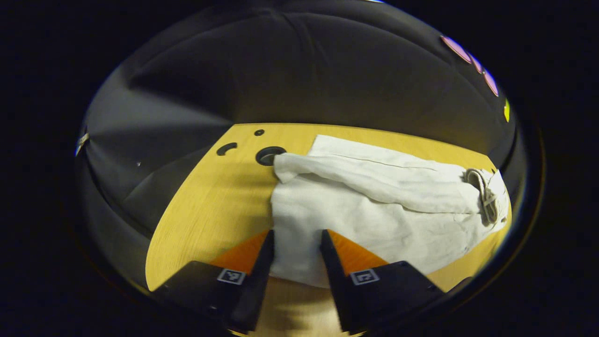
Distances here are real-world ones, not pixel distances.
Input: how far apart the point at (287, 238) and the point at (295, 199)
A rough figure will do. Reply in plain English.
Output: They're about 5 centimetres apart.
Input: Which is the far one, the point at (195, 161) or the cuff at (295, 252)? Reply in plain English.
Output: Farther: the point at (195, 161)
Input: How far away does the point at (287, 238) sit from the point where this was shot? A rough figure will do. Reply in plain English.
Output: Approximately 12 centimetres.
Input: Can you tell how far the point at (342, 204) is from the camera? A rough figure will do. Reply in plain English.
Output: Close to 15 centimetres.
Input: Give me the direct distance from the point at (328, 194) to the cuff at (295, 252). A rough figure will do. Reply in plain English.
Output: Estimated: 8 centimetres.
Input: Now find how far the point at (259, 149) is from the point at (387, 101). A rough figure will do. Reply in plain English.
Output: It's about 24 centimetres.
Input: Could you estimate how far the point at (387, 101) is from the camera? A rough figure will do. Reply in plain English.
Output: It's 20 centimetres away.
